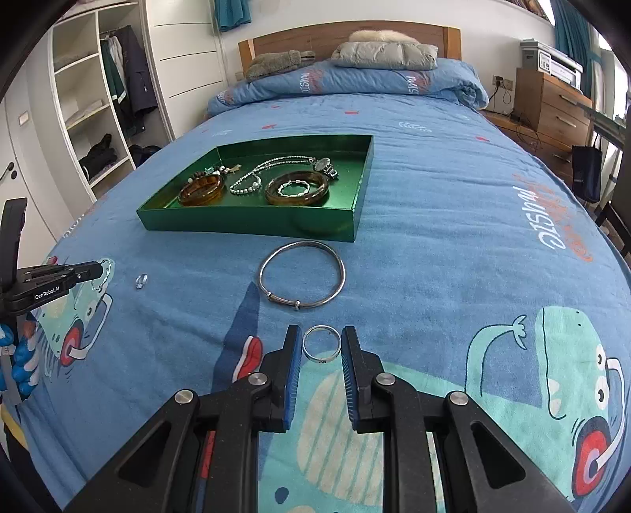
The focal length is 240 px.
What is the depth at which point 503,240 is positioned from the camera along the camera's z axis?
195 mm

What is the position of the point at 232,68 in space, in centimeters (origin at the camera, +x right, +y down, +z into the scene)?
(-73.2, -164.8, 138.4)

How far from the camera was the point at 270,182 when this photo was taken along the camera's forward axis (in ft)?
0.93

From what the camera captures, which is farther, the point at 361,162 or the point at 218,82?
the point at 218,82

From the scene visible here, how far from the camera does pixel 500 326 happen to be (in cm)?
13.9

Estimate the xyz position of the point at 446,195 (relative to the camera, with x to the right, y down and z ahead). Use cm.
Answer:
(15.2, -8.9, 25.7)

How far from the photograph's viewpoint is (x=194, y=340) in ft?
0.54

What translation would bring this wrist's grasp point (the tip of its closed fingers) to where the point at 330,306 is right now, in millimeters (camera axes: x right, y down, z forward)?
(6, -10, 44)

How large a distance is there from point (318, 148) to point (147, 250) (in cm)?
29.9

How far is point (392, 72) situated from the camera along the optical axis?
2.826 ft

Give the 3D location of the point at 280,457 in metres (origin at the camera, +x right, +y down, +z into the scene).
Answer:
(-0.023, 0.110, 0.109)

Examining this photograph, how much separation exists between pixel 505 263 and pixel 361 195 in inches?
6.14

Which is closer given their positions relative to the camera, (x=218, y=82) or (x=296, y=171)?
(x=296, y=171)

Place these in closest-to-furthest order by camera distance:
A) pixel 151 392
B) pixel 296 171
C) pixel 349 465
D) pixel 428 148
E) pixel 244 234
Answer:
1. pixel 349 465
2. pixel 151 392
3. pixel 244 234
4. pixel 296 171
5. pixel 428 148

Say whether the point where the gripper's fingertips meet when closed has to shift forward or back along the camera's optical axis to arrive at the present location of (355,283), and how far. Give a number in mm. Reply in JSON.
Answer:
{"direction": "forward", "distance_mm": 54}

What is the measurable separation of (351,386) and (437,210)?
22.4 cm

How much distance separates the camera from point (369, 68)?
880 millimetres

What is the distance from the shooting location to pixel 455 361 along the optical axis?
5.18 inches

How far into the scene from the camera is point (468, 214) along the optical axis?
0.23 meters

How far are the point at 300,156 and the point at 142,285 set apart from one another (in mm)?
297

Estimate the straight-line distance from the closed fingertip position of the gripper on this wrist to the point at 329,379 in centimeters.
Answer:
3.2

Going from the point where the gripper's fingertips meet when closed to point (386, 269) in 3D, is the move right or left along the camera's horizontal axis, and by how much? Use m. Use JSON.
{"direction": "right", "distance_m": 0.051}

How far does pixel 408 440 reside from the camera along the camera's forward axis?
0.05m

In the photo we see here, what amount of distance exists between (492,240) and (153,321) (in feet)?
1.10

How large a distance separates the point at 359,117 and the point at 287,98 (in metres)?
0.78

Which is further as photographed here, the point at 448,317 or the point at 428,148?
the point at 428,148

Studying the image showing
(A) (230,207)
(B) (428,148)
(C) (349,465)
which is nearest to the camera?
(C) (349,465)
